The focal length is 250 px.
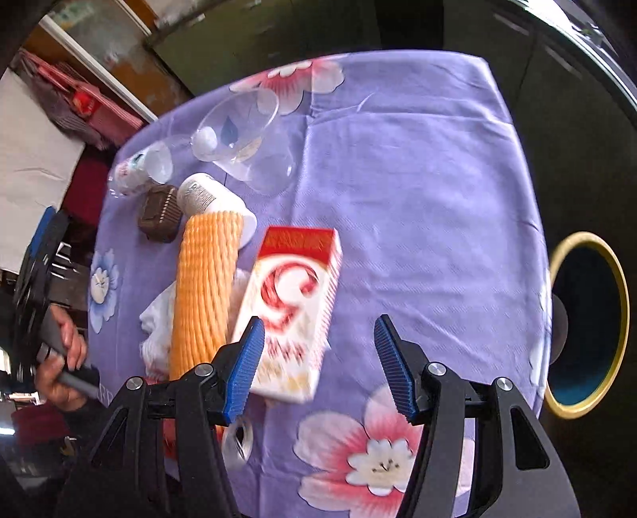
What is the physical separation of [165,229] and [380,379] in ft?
0.872

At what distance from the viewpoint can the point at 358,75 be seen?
22.6 centimetres

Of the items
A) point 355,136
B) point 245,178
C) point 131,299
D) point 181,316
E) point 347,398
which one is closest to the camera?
point 181,316

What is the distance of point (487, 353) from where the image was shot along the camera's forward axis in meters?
0.148

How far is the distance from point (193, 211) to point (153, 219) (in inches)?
3.73

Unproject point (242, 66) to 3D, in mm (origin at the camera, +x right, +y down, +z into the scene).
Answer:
(-501, -1332, 1213)

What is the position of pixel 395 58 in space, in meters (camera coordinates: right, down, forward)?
(0.097, -0.250, 0.210)

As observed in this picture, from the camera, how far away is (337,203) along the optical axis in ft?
0.686

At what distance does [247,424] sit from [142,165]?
0.311m

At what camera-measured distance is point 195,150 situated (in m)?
0.166

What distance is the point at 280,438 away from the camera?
0.567 ft

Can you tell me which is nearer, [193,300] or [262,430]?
[193,300]

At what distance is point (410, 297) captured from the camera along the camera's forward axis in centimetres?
17.6

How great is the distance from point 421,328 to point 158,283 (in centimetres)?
27.9

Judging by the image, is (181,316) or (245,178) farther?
(245,178)

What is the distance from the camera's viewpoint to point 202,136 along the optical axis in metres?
0.170

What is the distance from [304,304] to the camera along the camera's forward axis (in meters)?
0.147

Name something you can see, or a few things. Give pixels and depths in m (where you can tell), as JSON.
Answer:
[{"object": "yellow-rimmed bin", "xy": [586, 322]}, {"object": "red-and-white carton", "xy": [295, 303], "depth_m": 0.148}]
